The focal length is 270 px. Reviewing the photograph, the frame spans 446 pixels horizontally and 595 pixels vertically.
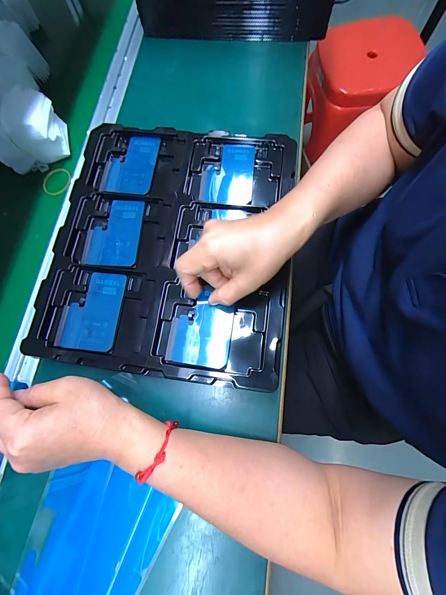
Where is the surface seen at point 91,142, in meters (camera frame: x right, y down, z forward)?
(-0.181, -0.213, 0.375)

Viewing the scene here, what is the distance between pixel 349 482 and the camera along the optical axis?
250 millimetres

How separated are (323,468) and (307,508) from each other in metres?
0.056

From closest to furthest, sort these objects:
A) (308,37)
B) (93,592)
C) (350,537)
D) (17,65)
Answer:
(350,537)
(93,592)
(17,65)
(308,37)

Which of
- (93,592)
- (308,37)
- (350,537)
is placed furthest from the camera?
(308,37)

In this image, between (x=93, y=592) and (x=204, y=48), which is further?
(x=204, y=48)

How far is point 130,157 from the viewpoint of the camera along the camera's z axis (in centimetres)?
37.0

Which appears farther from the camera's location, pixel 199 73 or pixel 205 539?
pixel 199 73

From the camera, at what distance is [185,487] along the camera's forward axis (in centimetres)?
22.8

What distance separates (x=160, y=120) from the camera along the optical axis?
1.569 feet

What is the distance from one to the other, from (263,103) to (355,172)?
0.922 feet

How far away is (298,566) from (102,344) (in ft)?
0.887

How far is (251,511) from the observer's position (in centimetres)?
22.6

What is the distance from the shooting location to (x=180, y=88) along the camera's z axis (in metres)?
0.466

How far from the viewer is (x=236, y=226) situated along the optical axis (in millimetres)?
255

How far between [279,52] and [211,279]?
0.459 meters

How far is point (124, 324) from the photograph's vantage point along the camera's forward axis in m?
0.312

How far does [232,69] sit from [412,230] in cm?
44.2

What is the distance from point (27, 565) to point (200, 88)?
0.683m

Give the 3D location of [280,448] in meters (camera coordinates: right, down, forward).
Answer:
(0.058, 0.152, 0.274)

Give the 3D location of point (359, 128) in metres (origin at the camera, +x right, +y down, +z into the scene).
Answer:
(0.150, -0.186, 0.301)

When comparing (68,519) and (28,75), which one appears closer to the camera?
(68,519)

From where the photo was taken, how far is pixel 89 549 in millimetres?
281
